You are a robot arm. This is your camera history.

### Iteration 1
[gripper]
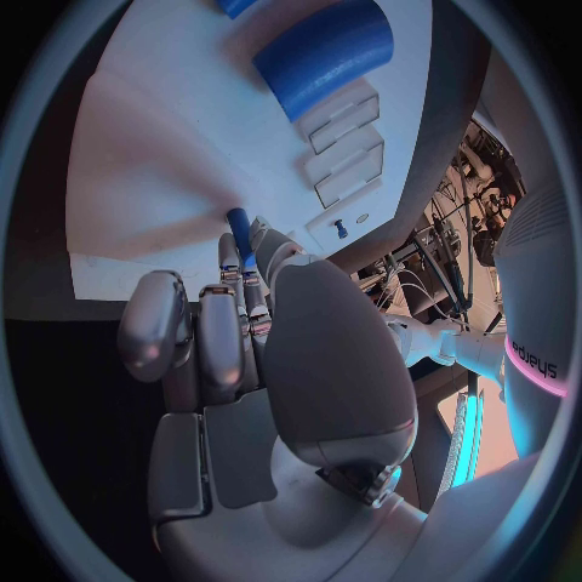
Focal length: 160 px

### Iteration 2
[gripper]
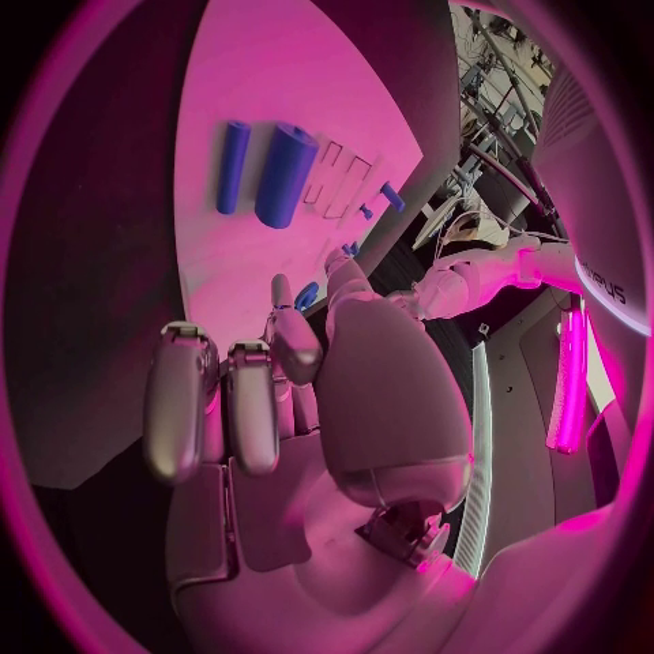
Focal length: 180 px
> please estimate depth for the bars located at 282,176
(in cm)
The camera is 10.8 cm from the bars located at 282,176.
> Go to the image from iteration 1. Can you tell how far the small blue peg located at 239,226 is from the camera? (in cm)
The small blue peg located at 239,226 sits about 12.3 cm away.
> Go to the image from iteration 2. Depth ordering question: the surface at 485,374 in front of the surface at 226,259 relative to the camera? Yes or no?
No
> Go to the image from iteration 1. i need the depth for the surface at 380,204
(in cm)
Its depth is about 22.4 cm.
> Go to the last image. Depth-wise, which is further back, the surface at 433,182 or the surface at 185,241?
That's the surface at 433,182.
